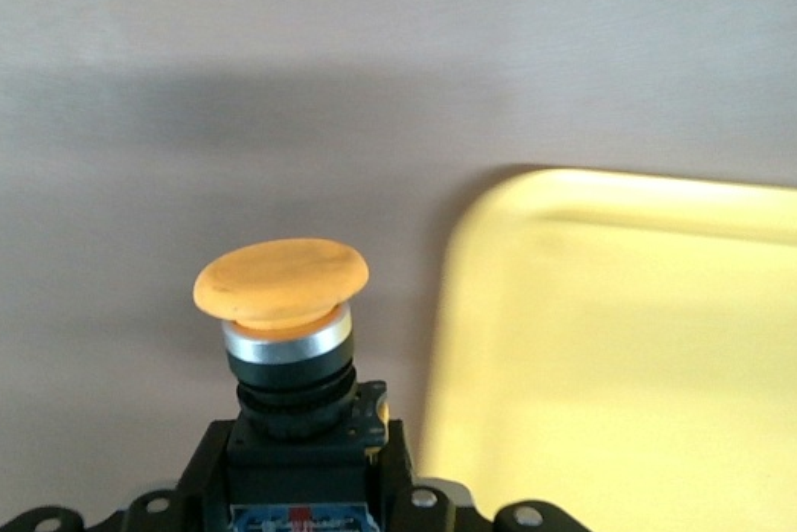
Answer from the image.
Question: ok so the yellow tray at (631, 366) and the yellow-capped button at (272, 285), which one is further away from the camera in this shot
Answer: The yellow tray.

